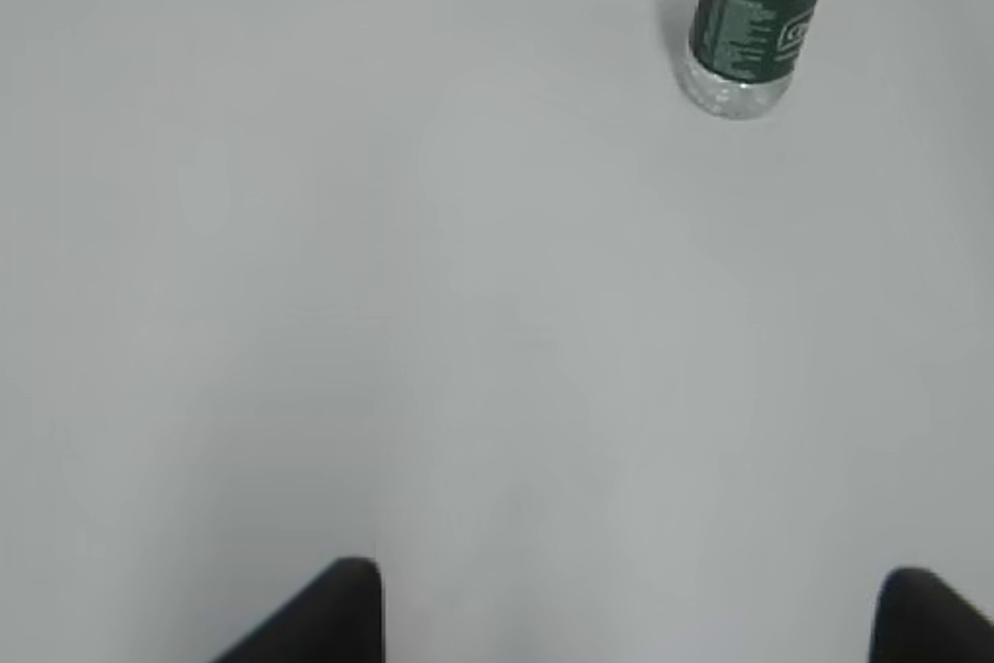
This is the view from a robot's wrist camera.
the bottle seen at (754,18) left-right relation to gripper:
Right.
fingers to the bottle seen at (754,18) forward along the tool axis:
38.8 centimeters.
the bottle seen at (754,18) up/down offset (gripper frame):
5.6 centimeters up.
